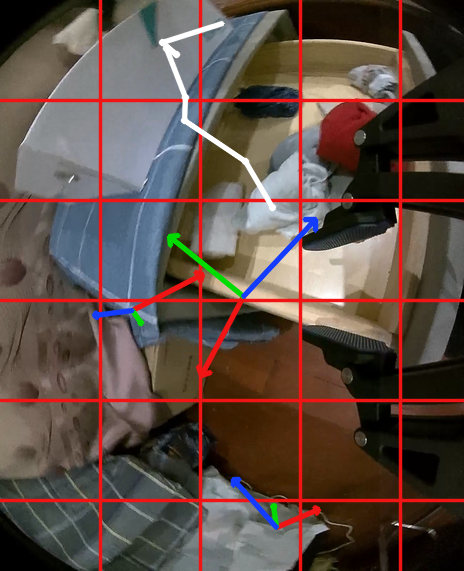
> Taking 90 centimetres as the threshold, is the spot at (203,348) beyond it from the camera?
no
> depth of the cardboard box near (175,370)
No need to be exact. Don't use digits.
fifty-two centimetres
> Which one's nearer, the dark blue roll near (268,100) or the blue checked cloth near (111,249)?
the blue checked cloth
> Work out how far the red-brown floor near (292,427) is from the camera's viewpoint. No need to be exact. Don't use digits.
fifty-four centimetres
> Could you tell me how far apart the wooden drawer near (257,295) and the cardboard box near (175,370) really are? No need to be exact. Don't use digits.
forty-three centimetres
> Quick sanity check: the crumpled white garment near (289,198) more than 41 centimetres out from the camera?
no
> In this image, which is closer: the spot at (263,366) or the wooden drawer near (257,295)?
the wooden drawer near (257,295)
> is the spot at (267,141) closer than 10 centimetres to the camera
no
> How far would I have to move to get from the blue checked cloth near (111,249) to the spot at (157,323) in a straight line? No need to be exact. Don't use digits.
nine centimetres
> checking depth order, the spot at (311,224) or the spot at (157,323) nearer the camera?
the spot at (157,323)
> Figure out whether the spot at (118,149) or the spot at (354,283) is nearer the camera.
the spot at (118,149)
